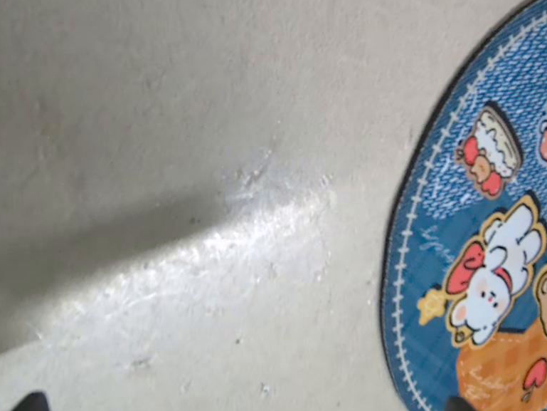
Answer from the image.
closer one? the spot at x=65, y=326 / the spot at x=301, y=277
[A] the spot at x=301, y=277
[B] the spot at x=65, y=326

[B]

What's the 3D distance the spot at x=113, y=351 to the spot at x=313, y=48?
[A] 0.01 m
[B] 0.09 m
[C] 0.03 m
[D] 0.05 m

[B]

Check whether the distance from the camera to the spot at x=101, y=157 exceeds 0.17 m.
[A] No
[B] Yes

[A]

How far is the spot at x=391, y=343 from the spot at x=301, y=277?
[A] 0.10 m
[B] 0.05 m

[B]

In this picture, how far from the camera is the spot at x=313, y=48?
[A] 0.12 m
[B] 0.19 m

[A]

